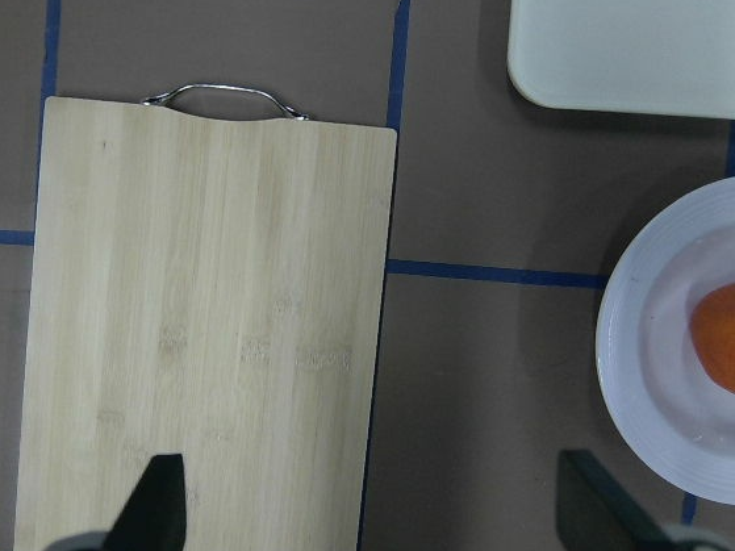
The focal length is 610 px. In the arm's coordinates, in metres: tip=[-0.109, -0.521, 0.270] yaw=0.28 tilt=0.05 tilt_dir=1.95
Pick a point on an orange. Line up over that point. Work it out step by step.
Orange: pixel (713, 317)
Where the gripper would land: (338, 313)
Gap right in the image ≈ 0.248 m
Gap up in the image ≈ -0.003 m
Image right, in the arm's axes = (cos(yaw), sin(yaw)) = (cos(0.28), sin(0.28)) = (0.961, 0.276)
Image up, in the arm's axes = (-sin(yaw), cos(yaw)) = (-0.276, 0.961)
Move = gap right × image right + gap up × image up = 0.248 × (0.961, 0.276) + (-0.003) × (-0.276, 0.961) = (0.239, 0.066) m
New position = tip + move = (-0.109, -0.521) + (0.239, 0.066) = (0.130, -0.455) m
Length of the move = √(0.239² + 0.066²) = 0.248 m
Already lined up (within 0.02 m)? 0.248 ≥ 0.02, so no
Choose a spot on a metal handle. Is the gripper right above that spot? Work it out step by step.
Metal handle: pixel (161, 100)
Where the gripper would land: (338, 313)
Gap right in the image ≈ -0.120 m
Gap up in the image ≈ 0.149 m
Image right, in the arm's axes = (cos(yaw), sin(yaw)) = (cos(0.28), sin(0.28)) = (0.961, 0.276)
Image up, in the arm's axes = (-sin(yaw), cos(yaw)) = (-0.276, 0.961)
Move = gap right × image right + gap up × image up = -0.120 × (0.961, 0.276) + 0.149 × (-0.276, 0.961) = (-0.156, 0.110) m
New position = tip + move = (-0.109, -0.521) + (-0.156, 0.110) = (-0.265, -0.411) m
Length of the move = √((-0.156)² + 0.110²) = 0.191 m
Lined up (within 0.02 m)? 0.191 ≥ 0.02, so no
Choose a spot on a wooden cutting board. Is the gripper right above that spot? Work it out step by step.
Wooden cutting board: pixel (211, 249)
Where the gripper would land: (338, 313)
Gap right in the image ≈ -0.086 m
Gap up in the image ≈ 0.047 m
Image right, in the arm's axes = (cos(yaw), sin(yaw)) = (cos(0.28), sin(0.28)) = (0.961, 0.276)
Image up, in the arm's axes = (-sin(yaw), cos(yaw)) = (-0.276, 0.961)
Move = gap right × image right + gap up × image up = -0.086 × (0.961, 0.276) + 0.047 × (-0.276, 0.961) = (-0.096, 0.021) m
New position = tip + move = (-0.109, -0.521) + (-0.096, 0.021) = (-0.205, -0.500) m
Length of the move = √((-0.096)² + 0.021²) = 0.098 m
Lined up (within 0.02 m)? 0.098 ≥ 0.02, so no
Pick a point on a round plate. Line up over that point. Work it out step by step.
Round plate: pixel (672, 413)
Where the gripper would land: (338, 313)
Gap right in the image ≈ 0.226 m
Gap up in the image ≈ -0.070 m
Image right, in the arm's axes = (cos(yaw), sin(yaw)) = (cos(0.28), sin(0.28)) = (0.961, 0.276)
Image up, in the arm's axes = (-sin(yaw), cos(yaw)) = (-0.276, 0.961)
Move = gap right × image right + gap up × image up = 0.226 × (0.961, 0.276) + (-0.070) × (-0.276, 0.961) = (0.237, -0.005) m
New position = tip + move = (-0.109, -0.521) + (0.237, -0.005) = (0.128, -0.526) m
Length of the move = √(0.237² + (-0.005)²) = 0.237 m
Already lined up (within 0.02 m)? 0.237 ≥ 0.02, so no
